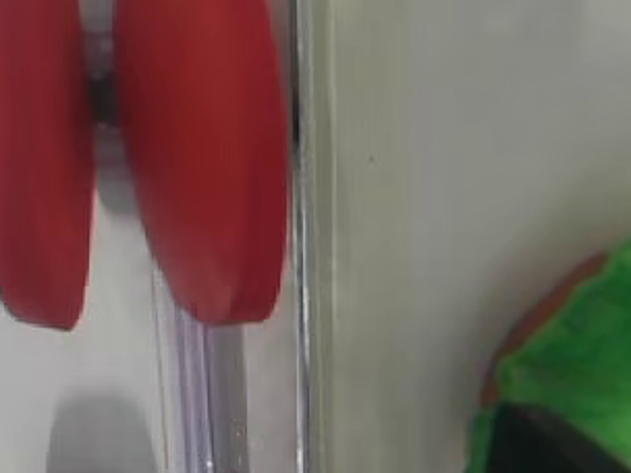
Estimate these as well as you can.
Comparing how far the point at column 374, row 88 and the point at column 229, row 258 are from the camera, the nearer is the point at column 229, row 258.
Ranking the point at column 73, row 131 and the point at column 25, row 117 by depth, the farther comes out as the point at column 73, row 131.
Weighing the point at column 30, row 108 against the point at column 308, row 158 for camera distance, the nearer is the point at column 30, row 108.
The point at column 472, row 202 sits 25.2 cm from the camera.
